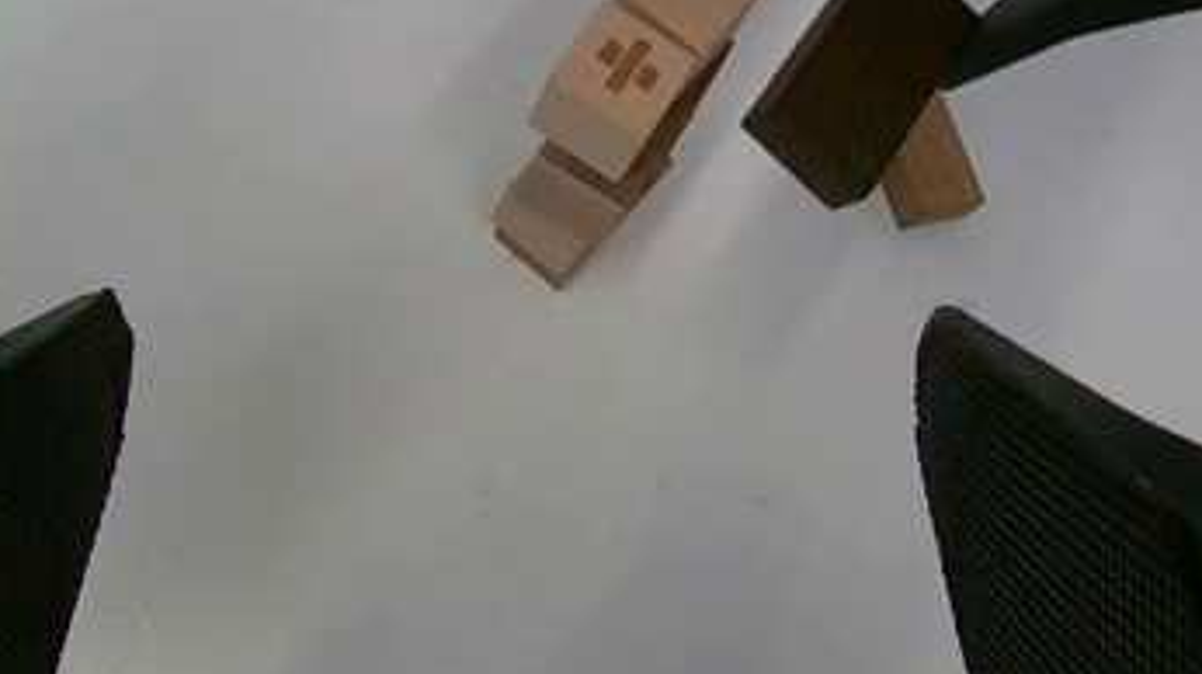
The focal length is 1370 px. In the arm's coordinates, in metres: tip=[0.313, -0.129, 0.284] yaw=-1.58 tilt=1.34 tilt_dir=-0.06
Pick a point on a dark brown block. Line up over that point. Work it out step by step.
Dark brown block: pixel (838, 105)
Where the gripper would land: (349, 632)
Offset right in the image ≈ 0.088 m
Offset up in the image ≈ 0.093 m
Image right, in the arm's axes = (cos(yaw), sin(yaw)) = (cos(-1.58), sin(-1.58)) = (-0.009, -1.000)
Image up, in the arm's axes = (-sin(yaw), cos(yaw)) = (1.000, -0.009)
Move = offset right × image right + offset up × image up = 0.088 × (-0.009, -1.000) + 0.093 × (1.000, -0.009) = (0.092, -0.089) m
New position = tip + move = (0.313, -0.129) + (0.092, -0.089) = (0.405, -0.218) m
Distance to move = √(0.092² + (-0.089)²) = 0.128 m
Lined up already (within 0.02 m)? 0.128 ≥ 0.02, so no
